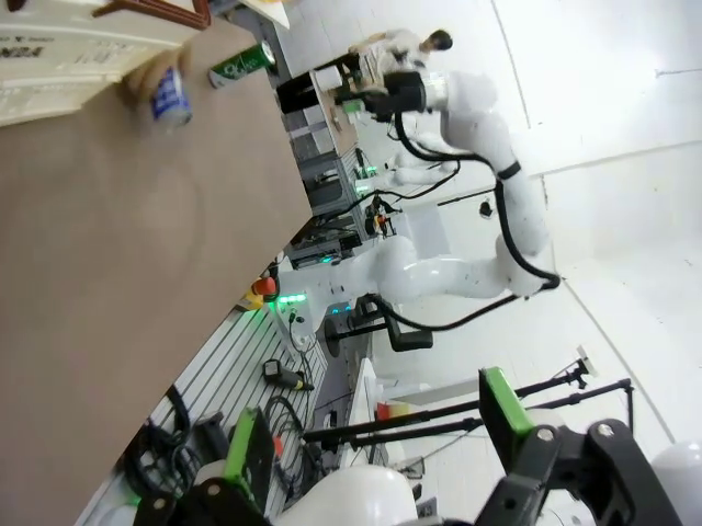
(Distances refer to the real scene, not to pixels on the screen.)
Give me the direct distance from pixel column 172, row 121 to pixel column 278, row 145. Best guess: 54.6 centimetres.
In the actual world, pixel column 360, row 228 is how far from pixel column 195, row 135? roughly 216.4 centimetres
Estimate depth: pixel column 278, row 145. About 100.6 centimetres from the camera.
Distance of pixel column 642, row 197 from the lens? Depth: 370.1 centimetres.
